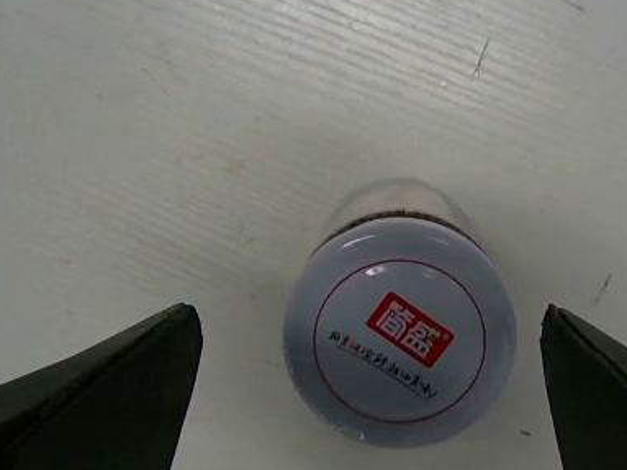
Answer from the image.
Prompt: Work out how far point 365,262 is from the red label at 411,329. Round it. Don't use digits.
Response: Two centimetres.

Prompt: How far does point 154,274 lie from the point of view of this shot? Round it. Don't use digits.
Response: Twenty-seven centimetres.

Prompt: Please compare the red label at 411,329 and point 356,143 and say which is nearer to the camera.
Response: The red label at 411,329.

Prompt: Quick one: depth of point 35,7? Round it. Don't use digits.
Response: Twenty-six centimetres.

Prompt: Where along the depth axis is point 465,388, counting from the camera? Round it. Don't use digits.
Response: Sixteen centimetres.

Prompt: Work out whether point 365,262 or point 175,12 is the more distant one.
Response: Point 175,12.

Prompt: From where this photo was taken, how far away is point 606,194? Round it. Don't use digits.
Response: Twenty-four centimetres.

